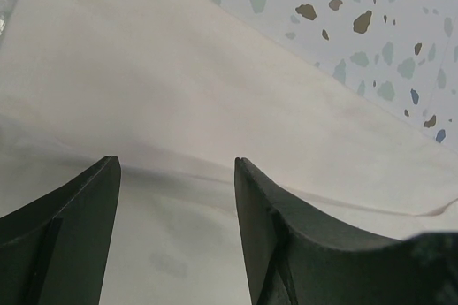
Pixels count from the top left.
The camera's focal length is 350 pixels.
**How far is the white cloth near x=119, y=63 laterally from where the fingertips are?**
Left: 0.033 metres.

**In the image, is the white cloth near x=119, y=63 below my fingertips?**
No.

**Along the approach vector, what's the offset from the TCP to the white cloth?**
0.065 metres.

